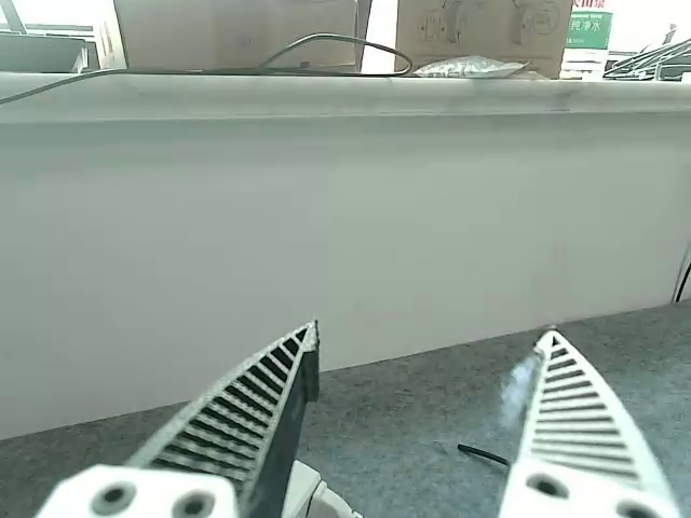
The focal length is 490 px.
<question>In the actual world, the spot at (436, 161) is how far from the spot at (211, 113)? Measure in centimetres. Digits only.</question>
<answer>20.3</answer>
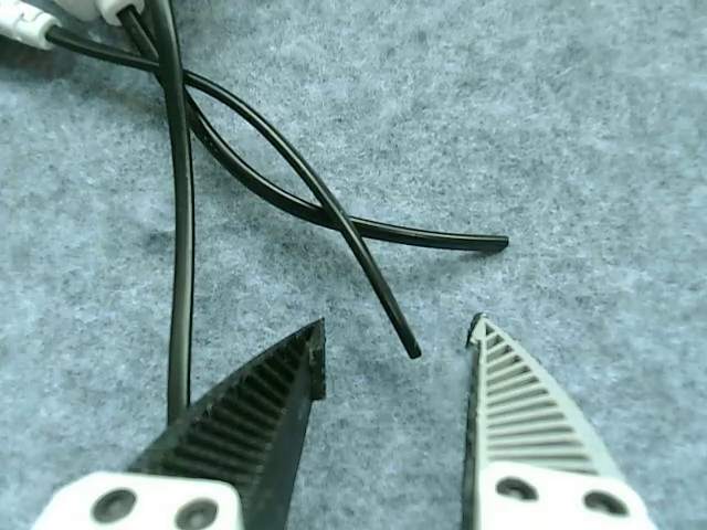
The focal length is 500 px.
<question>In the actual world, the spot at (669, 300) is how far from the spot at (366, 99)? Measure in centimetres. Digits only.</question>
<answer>9.3</answer>
